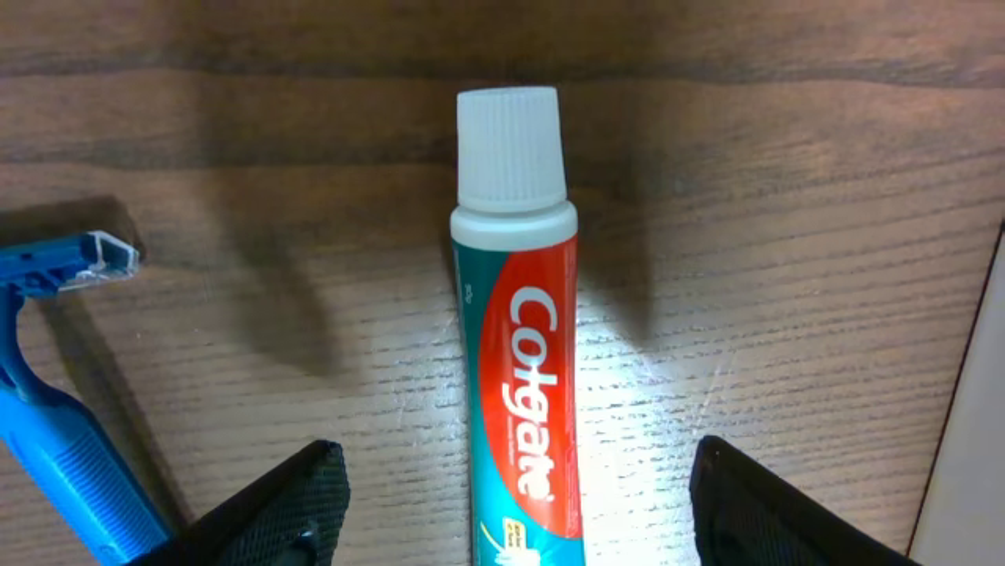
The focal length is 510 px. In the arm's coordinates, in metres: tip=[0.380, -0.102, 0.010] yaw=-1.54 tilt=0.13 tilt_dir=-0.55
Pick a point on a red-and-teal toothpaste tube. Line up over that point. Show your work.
Red-and-teal toothpaste tube: pixel (522, 392)
Going straight down, the gripper lands at: (500, 456)
Gap right in the image ≈ 0.003 m
Gap up in the image ≈ 0.015 m
Image right, in the arm's axes = (cos(yaw), sin(yaw)) = (cos(-1.54), sin(-1.54)) = (0.031, -1.000)
Image up, in the arm's axes = (-sin(yaw), cos(yaw)) = (1.000, 0.031)
Move = gap right × image right + gap up × image up = 0.003 × (0.031, -1.000) + 0.015 × (1.000, 0.031) = (0.015, -0.003) m
Goal = tip + move = (0.380, -0.102) + (0.015, -0.003) = (0.395, -0.105) m
Distance to move = √(0.015² + (-0.003)²) = 0.015 m
Already lined up (within 0.02 m)? 0.015 < 0.02, so yes
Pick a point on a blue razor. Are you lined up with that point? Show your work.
Blue razor: pixel (65, 411)
Going straight down, the gripper lands at: (500, 456)
Gap right in the image ≈ -0.081 m
Gap up in the image ≈ 0.008 m
Image right, in the arm's axes = (cos(yaw), sin(yaw)) = (cos(-1.54), sin(-1.54)) = (0.031, -1.000)
Image up, in the arm's axes = (-sin(yaw), cos(yaw)) = (1.000, 0.031)
Move = gap right × image right + gap up × image up = -0.081 × (0.031, -1.000) + 0.008 × (1.000, 0.031) = (0.005, 0.081) m
Goal = tip + move = (0.380, -0.102) + (0.005, 0.081) = (0.385, -0.021) m
Distance to move = √(0.005² + 0.081²) = 0.081 m
Lined up (within 0.02 m)? 0.081 ≥ 0.02, so no
